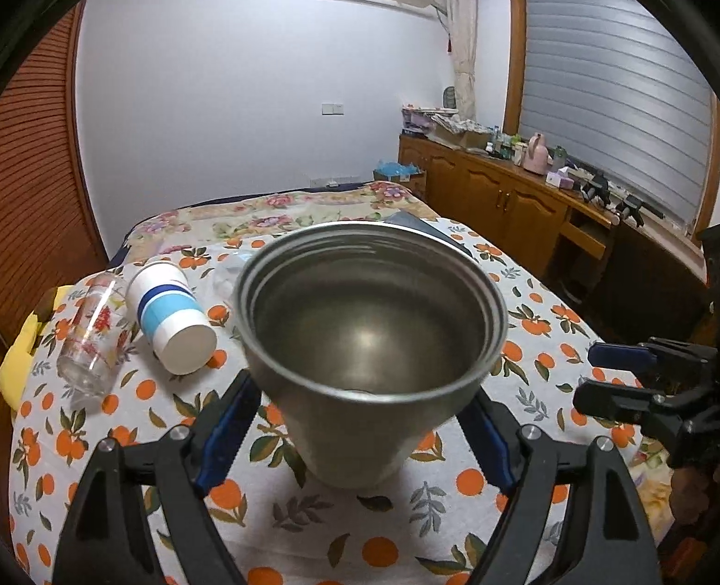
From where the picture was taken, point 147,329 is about 17 cm away.
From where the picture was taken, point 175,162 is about 154 cm away.
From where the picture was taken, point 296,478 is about 15 cm away.
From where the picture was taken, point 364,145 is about 206 cm away.
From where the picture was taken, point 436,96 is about 198 cm away.
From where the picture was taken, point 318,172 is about 206 cm away.
